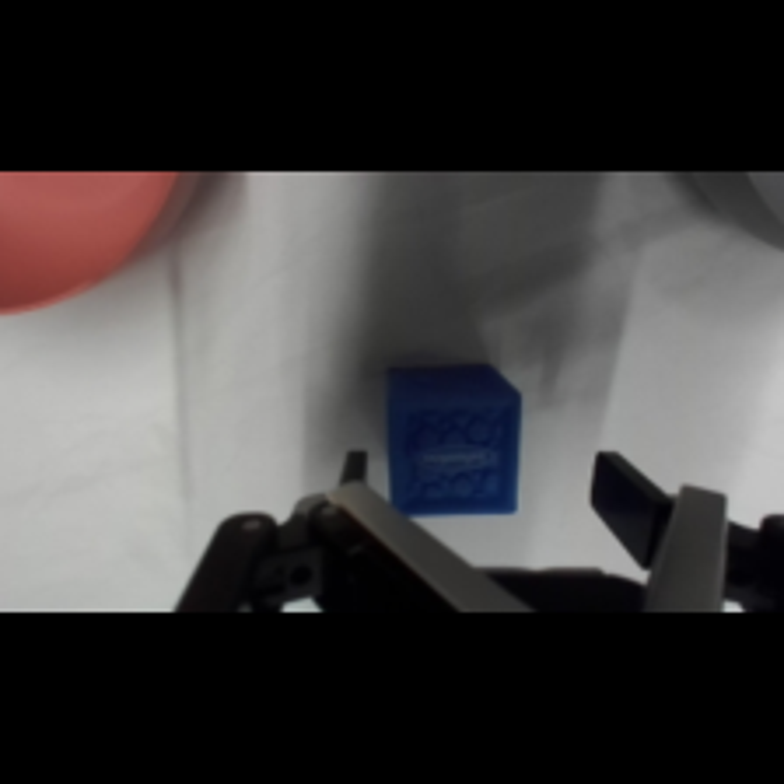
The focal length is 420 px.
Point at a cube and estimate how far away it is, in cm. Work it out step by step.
Location: (453, 439)
Edge pixels: (390, 441), (519, 441)
Apparent size = 519 - 390 = 129 px
Physical size: about 5.5 cm
Distance from the camera = focal length * physical size / apparent size = 420 * 5.5 / 129 = 17.9 cm
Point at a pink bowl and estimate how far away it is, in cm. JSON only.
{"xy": [71, 236], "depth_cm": 19.6}
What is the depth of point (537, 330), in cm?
21.7
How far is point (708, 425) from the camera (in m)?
0.234
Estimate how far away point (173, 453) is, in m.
0.235
